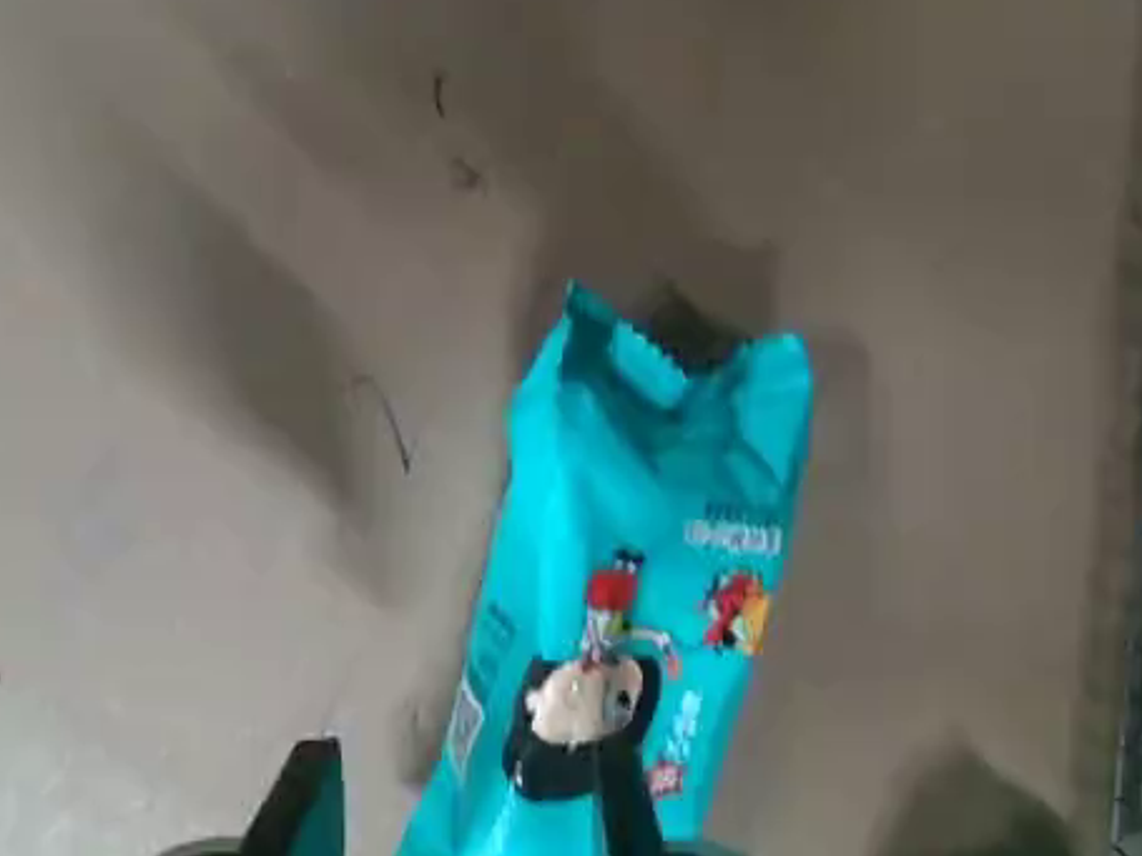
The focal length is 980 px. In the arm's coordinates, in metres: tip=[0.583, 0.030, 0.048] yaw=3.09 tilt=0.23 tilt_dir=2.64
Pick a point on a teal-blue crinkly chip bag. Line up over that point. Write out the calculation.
Teal-blue crinkly chip bag: pixel (613, 676)
Where the gripper would land: (452, 714)
Gap right in the picture ≈ 0.025 m
Gap up in the picture ≈ 0.012 m
Picture right, in the arm's axes = (cos(yaw), sin(yaw)) = (cos(3.09), sin(3.09)) = (-0.999, 0.052)
Picture up, in the arm's axes = (-sin(yaw), cos(yaw)) = (-0.052, -0.999)
Move = gap right × picture right + gap up × picture up = 0.025 × (-0.999, 0.052) + 0.012 × (-0.052, -0.999) = (-0.026, -0.011) m
Goal = tip + move = (0.583, 0.030) + (-0.026, -0.011) = (0.557, 0.019) m
Length of the move = √((-0.026)² + (-0.011)²) = 0.028 m
Lined up to begin with (within 0.02 m)? 0.028 ≥ 0.02, so no
